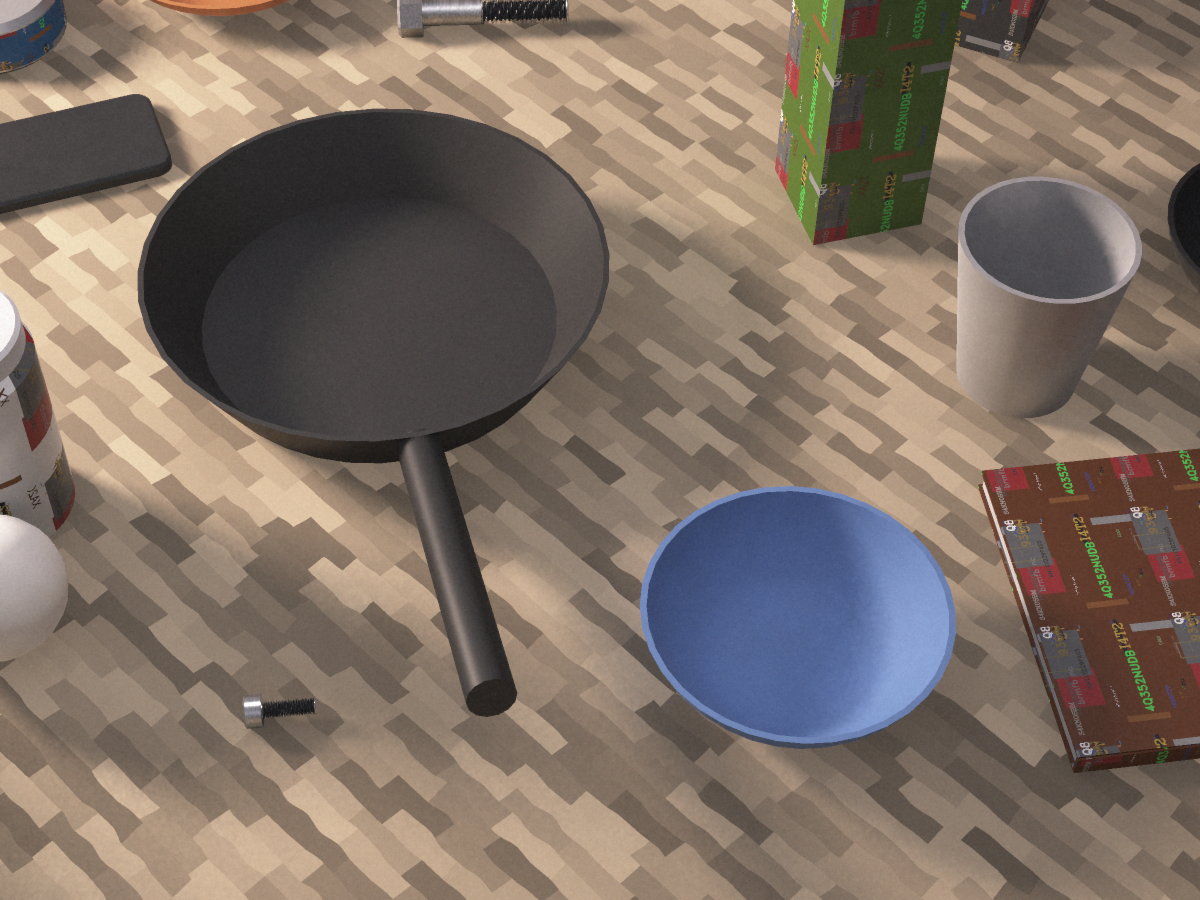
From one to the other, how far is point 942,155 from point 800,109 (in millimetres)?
118

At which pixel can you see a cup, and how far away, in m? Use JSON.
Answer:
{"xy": [1045, 259], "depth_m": 1.050}

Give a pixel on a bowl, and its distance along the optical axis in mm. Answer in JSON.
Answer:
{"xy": [797, 616], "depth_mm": 961}

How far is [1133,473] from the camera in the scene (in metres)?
1.010

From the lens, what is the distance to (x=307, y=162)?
1.125 metres

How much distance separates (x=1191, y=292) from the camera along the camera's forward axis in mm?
1108

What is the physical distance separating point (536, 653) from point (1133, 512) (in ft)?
0.976

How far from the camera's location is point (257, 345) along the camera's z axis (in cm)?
106.7

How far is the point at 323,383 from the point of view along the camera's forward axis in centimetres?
105.0

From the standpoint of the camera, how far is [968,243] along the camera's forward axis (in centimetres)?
101.9

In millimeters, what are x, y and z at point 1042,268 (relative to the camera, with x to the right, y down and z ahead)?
(227, -93, 1054)

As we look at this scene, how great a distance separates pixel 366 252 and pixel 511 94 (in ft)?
0.512

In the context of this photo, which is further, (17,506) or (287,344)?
(287,344)

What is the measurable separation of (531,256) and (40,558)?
328 millimetres

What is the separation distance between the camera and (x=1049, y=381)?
40.19 inches

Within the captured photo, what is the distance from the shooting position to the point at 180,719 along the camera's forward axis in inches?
36.37

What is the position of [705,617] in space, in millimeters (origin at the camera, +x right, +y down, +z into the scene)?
(49, 78, 953)

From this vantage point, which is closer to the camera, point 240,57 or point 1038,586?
point 1038,586
